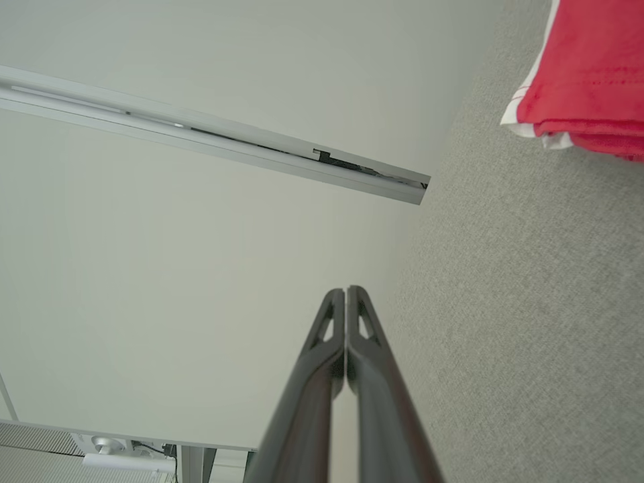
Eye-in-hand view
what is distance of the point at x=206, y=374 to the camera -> Approximately 90.2 cm.
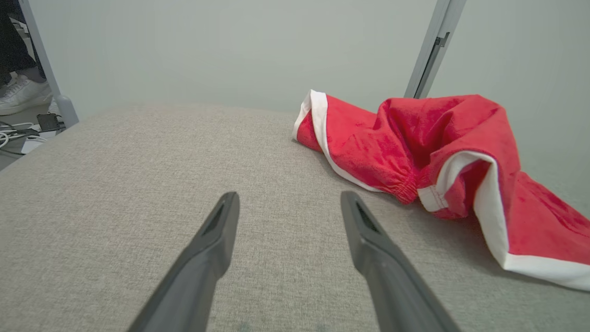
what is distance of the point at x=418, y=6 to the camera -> Approximately 60.2 cm.
